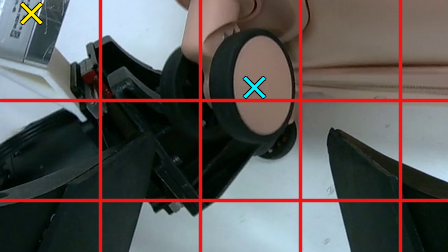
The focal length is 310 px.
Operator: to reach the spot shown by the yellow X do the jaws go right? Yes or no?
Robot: no
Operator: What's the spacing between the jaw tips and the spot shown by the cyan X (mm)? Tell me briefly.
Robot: 25 millimetres away.
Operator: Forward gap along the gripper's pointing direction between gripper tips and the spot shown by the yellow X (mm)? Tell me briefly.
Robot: 34 millimetres in the pointing direction.
